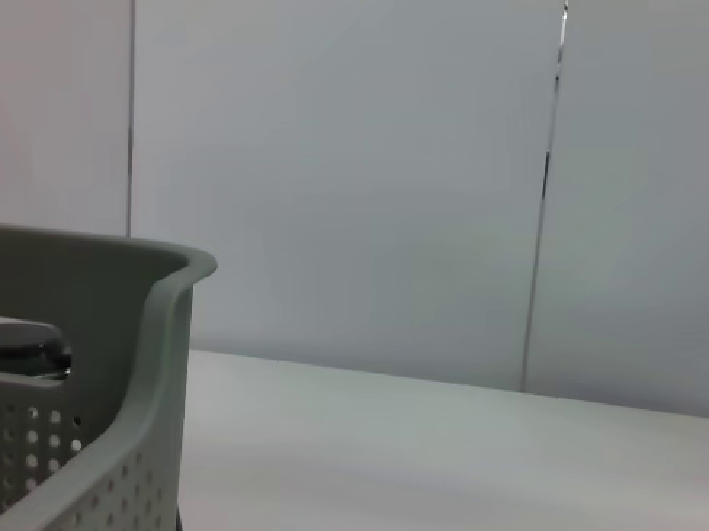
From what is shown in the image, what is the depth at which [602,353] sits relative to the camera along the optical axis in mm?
775

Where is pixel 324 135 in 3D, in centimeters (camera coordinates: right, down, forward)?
(-2.7, -11.7, 79.2)

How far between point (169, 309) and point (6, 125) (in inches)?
25.24

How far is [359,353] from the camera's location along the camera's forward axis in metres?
0.821

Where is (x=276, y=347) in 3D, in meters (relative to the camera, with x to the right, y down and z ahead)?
(-0.073, 0.078, 0.836)

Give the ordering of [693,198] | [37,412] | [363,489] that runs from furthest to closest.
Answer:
[693,198] → [363,489] → [37,412]

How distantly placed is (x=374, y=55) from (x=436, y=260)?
0.189m

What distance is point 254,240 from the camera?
2.696ft

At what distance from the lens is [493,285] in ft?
2.581

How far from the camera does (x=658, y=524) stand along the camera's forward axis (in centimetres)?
54.5

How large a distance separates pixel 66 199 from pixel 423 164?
0.336 meters

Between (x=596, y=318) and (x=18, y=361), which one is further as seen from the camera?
(x=596, y=318)

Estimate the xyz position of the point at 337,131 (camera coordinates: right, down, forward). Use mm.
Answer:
(-15, -120, 790)

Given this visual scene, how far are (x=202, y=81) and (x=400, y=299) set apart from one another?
0.266 m

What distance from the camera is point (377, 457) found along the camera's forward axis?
60.5 cm

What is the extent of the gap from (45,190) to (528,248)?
0.448 metres

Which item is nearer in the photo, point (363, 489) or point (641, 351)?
point (363, 489)

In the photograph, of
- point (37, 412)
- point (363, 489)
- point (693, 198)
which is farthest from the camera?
point (693, 198)

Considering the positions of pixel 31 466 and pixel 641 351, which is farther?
pixel 641 351

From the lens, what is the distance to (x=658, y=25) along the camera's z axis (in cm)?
72.1

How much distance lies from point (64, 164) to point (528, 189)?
1.393ft

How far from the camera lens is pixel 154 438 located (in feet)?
0.915

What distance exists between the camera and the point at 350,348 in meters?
0.822
